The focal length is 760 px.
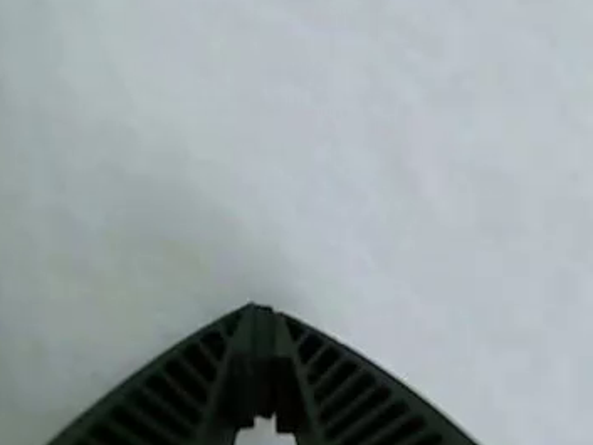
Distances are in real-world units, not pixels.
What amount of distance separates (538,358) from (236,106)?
0.205 feet

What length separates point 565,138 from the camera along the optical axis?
11.3 cm

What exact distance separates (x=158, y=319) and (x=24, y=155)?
35 mm

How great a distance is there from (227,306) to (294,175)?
25 millimetres

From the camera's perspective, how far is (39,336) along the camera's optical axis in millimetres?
131

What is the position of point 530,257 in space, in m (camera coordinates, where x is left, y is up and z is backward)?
(-0.036, -0.006, -0.118)

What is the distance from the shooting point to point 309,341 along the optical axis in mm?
114

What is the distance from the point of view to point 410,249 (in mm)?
120

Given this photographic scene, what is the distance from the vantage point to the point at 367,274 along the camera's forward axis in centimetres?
12.1

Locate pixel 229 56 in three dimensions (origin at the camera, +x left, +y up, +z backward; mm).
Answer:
(10, 26, -118)

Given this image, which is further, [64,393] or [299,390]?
[64,393]

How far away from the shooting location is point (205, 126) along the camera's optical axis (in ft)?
0.40

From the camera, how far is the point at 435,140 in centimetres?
11.6

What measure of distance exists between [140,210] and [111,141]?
1.2 centimetres

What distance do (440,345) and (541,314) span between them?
1.7 cm

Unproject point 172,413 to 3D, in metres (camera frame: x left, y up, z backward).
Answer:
(0.016, -0.025, -0.099)

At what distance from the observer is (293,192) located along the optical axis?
120 mm

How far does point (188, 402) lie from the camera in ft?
0.34

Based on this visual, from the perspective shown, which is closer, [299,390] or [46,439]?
[299,390]

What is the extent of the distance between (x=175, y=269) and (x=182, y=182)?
0.048 ft
